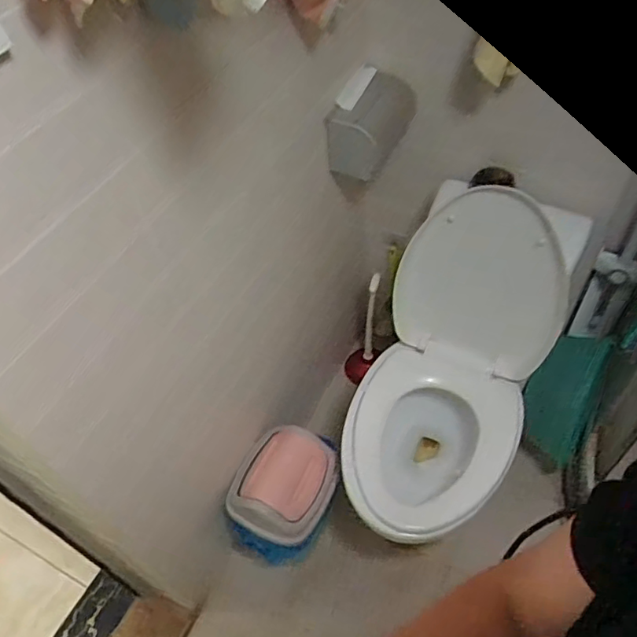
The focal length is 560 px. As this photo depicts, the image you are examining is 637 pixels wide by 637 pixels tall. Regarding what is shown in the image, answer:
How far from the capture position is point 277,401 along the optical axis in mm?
1716

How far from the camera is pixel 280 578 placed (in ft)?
4.567

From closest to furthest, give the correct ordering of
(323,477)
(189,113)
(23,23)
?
(23,23) < (189,113) < (323,477)

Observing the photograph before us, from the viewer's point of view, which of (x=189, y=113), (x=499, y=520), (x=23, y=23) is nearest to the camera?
(x=23, y=23)

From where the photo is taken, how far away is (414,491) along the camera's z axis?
146.5cm

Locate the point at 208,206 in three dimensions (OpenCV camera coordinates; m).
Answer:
(-0.272, -0.276, 1.389)

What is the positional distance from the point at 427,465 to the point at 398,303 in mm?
426

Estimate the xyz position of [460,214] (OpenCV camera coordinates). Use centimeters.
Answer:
(26.6, -19.5, 105.6)

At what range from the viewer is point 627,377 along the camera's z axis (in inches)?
48.45

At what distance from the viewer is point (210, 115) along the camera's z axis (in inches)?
42.26

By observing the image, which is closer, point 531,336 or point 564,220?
point 564,220

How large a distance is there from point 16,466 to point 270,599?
0.808m

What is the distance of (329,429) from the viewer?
1.779 m

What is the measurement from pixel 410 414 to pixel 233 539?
0.525m

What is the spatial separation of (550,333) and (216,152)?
0.979 m

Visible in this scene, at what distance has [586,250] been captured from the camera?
1258 mm

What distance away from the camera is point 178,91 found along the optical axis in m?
0.900

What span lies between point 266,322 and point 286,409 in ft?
0.973

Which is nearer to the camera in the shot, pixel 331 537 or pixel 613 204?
pixel 613 204

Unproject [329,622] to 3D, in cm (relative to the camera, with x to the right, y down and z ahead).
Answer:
(2.6, 74.1, 137.3)

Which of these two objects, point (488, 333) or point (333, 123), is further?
point (488, 333)

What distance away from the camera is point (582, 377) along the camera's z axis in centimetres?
123.6

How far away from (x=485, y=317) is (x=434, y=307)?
0.480 ft
